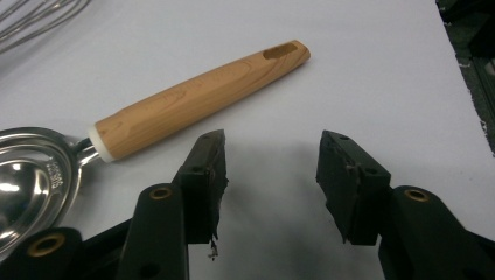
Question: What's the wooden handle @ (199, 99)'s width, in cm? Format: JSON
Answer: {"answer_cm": 2.1}

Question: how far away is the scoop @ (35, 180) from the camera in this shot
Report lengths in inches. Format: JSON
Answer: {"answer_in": 4.5}

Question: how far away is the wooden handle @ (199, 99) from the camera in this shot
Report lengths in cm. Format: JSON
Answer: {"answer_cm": 13.0}

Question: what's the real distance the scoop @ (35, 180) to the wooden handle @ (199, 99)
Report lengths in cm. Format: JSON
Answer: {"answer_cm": 8.3}

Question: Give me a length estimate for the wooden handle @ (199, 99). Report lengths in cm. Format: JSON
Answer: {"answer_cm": 12.7}

